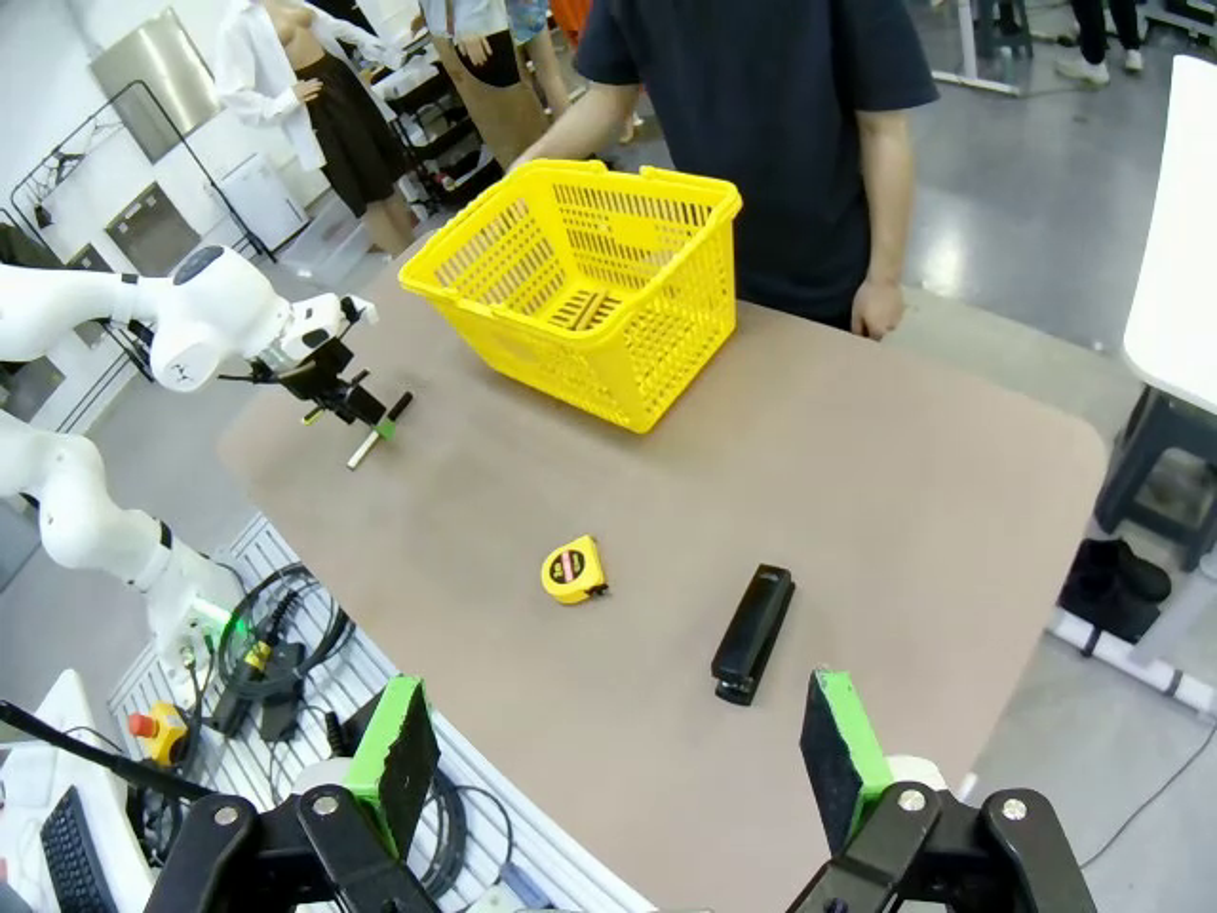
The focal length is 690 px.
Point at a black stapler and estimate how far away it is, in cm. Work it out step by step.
Location: (742, 657)
Edges: (726, 698), (776, 567)
Span in the image = √((776 − 726)² + (698 − 567)²) = 140 px
True span ≈ 12.0 cm
Depth = focal length × true span / span in the image = 690 × 12.0 / 140 = 59.1 cm
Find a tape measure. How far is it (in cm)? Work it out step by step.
Location: (573, 571)
Edges: (542, 584), (599, 562)
Span in the image = √((599 − 542)² + (584 − 562)²) = 61 px
True span ≈ 5.9 cm
Depth = focal length × true span / span in the image = 690 × 5.9 / 61 = 66.7 cm
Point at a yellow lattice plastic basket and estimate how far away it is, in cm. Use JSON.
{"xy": [584, 276], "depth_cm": 94.4}
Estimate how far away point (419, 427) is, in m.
0.91
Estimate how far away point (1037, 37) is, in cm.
284.7
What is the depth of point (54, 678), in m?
2.26
